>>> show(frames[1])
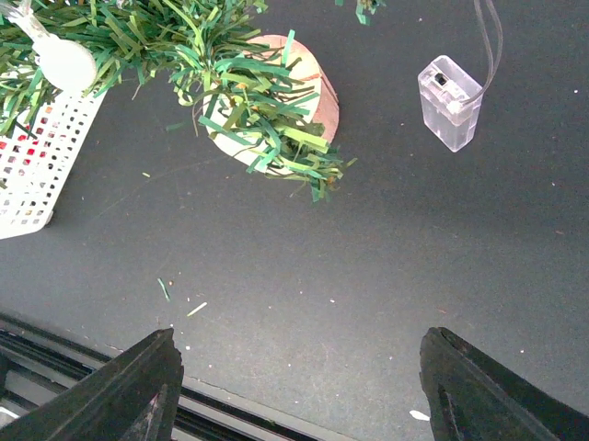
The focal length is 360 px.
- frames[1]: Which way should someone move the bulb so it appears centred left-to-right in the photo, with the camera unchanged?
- Right.
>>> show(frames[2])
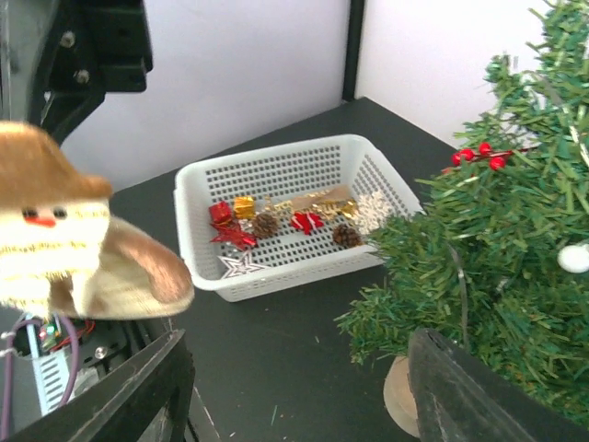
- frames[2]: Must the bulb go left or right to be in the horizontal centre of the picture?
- Left.
